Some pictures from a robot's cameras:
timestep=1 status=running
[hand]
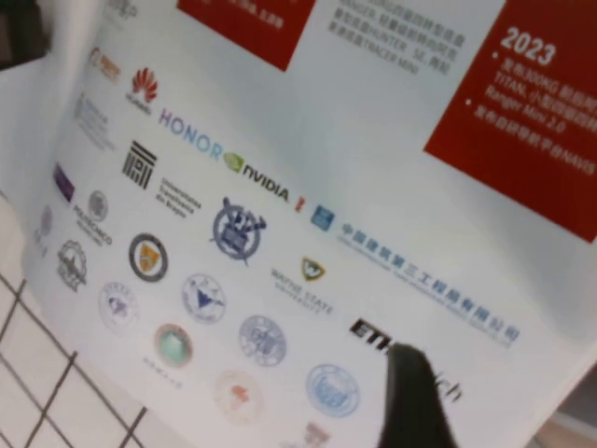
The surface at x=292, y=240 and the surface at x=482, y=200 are 63 mm apart.
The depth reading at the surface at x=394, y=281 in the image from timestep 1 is 181 mm.
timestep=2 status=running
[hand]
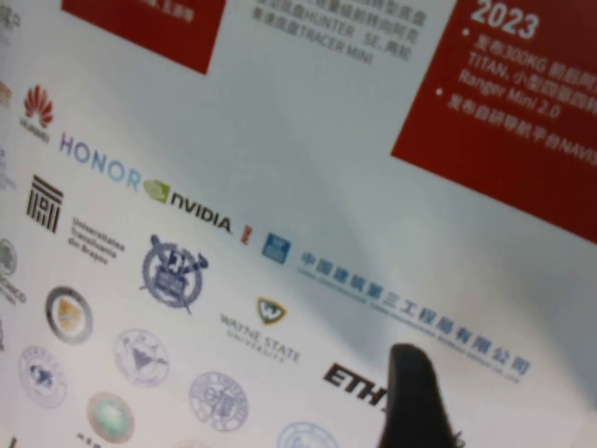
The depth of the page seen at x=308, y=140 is 129 mm.
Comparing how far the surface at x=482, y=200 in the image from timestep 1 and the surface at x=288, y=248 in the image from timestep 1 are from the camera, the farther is the surface at x=288, y=248 in the image from timestep 1.
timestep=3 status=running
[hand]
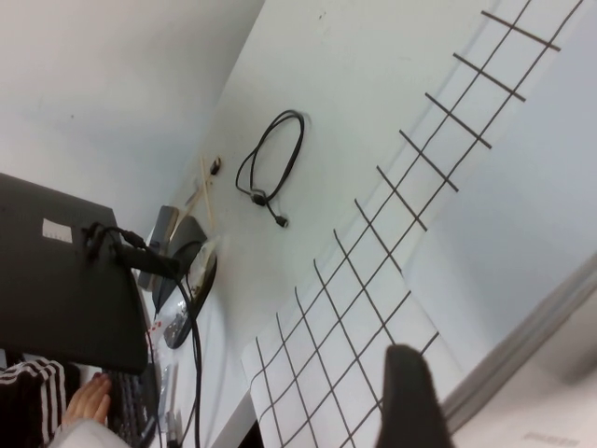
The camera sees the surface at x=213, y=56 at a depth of 978 mm.
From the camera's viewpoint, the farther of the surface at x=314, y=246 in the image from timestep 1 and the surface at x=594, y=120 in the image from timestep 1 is the surface at x=314, y=246 in the image from timestep 1.
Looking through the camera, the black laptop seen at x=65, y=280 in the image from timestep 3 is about 627 mm away.
